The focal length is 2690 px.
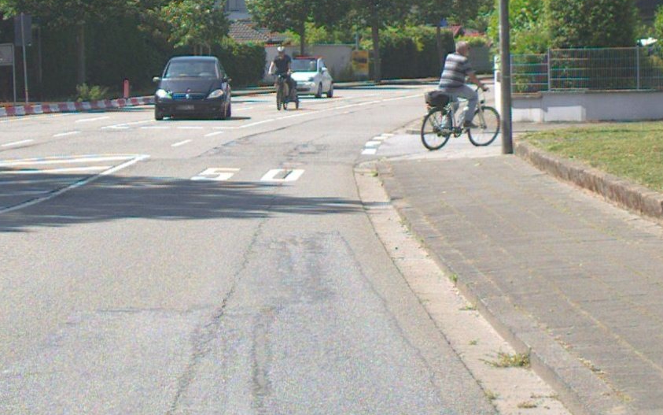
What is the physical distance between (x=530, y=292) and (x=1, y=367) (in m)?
4.49

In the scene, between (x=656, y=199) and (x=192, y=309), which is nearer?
(x=192, y=309)

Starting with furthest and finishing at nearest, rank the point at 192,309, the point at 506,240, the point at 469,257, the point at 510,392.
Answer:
the point at 506,240 > the point at 469,257 > the point at 192,309 > the point at 510,392

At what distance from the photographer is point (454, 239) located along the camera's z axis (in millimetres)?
22238

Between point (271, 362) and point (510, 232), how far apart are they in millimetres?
9001

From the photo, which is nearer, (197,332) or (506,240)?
(197,332)

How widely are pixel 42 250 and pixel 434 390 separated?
9492 millimetres

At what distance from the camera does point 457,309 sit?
1687cm

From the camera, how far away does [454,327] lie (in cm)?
1558

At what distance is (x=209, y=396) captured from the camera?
38.9 ft

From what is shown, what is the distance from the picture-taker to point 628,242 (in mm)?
20504

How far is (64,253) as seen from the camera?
21.1 metres

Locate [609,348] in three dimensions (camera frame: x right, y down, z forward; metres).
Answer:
(1.37, 0.69, 13.48)

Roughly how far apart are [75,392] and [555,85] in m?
46.3

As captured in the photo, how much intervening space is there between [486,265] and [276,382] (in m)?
6.72

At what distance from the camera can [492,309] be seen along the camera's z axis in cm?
1657

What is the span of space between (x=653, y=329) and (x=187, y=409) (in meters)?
3.55

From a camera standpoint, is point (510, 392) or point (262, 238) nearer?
point (510, 392)

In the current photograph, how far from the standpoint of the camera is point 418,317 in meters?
16.1

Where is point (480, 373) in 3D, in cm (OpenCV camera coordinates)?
(72, 80, 1319)

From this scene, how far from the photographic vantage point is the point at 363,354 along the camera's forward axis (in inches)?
547

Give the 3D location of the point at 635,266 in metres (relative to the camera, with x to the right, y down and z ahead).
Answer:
(2.03, 0.39, 18.13)

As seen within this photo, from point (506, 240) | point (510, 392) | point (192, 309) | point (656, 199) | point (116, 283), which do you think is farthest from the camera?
point (656, 199)
